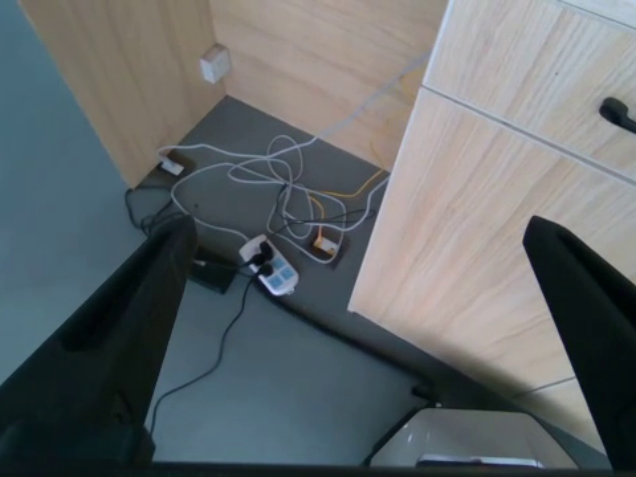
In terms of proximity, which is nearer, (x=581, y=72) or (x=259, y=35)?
(x=581, y=72)

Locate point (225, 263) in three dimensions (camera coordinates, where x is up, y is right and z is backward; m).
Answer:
(-0.063, -0.232, -1.123)

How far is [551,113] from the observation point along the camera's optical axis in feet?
1.33

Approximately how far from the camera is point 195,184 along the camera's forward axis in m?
1.22

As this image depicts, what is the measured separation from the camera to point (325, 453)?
951 mm

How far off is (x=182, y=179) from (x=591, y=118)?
40.95 inches

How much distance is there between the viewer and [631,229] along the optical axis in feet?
1.51

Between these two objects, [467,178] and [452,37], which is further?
[467,178]

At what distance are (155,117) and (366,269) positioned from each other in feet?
2.30

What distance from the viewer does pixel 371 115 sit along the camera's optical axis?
3.683 ft

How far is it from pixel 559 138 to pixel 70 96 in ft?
4.59

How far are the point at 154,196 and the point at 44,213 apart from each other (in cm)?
28.2

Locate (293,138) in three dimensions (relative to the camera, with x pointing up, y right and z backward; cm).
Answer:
(29.3, -7.0, -129.8)

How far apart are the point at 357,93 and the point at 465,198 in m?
0.63

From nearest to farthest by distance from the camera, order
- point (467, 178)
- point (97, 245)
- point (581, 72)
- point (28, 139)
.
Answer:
point (581, 72)
point (467, 178)
point (97, 245)
point (28, 139)

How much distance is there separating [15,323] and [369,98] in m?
1.00

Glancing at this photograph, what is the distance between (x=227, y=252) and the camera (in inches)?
44.92

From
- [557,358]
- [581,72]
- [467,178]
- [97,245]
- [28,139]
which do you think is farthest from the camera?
[28,139]

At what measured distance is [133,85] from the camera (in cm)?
104.2

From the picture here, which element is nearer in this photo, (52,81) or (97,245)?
(97,245)

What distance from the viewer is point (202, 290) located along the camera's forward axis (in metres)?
1.10

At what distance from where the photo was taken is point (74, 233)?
1.15 m

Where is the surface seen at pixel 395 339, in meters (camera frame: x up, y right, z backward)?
(-0.249, 0.191, -1.067)
